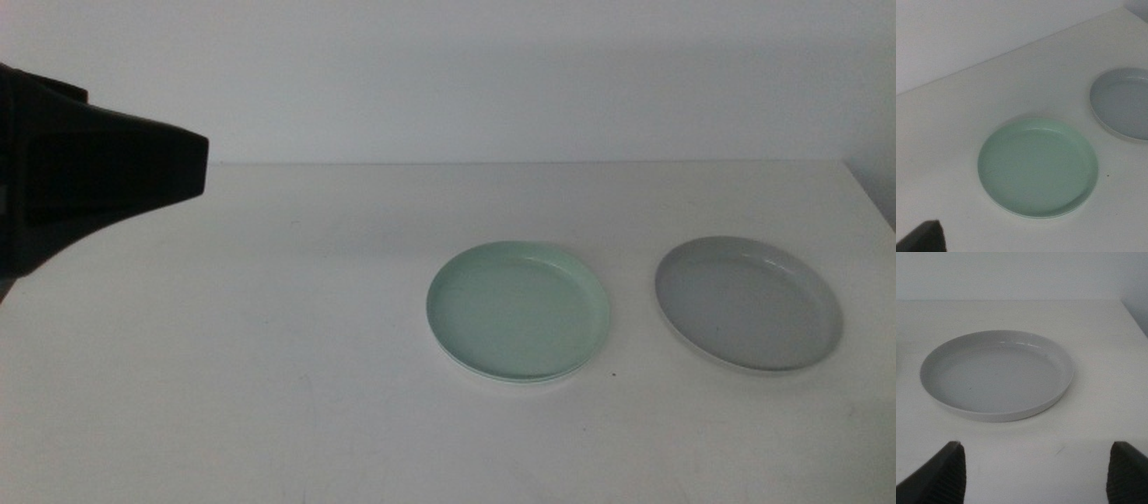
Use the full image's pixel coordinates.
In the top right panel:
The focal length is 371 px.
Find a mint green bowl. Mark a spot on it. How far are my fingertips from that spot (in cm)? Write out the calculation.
Where the fingertips would meet: pixel (1061, 244), depth: about 11.9 cm
Mint green bowl: pixel (1038, 167), depth: about 60.7 cm
Ahead = object depth - fingertip depth = 60.7 - 11.9 = 48.8 cm
Right of the fingertips: about -2.1 cm
Down from the fingertips: about 0.0 cm
Straight-line distance = sqrt(ahead^2 + right^2 + down^2) = sqrt(48.8^2 + (-2.1)^2 + 0.0^2) = 48.8 cm
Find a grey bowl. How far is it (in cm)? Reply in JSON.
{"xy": [1140, 103], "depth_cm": 71.1}
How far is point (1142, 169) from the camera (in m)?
0.609
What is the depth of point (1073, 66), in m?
0.778
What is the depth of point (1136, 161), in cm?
61.9
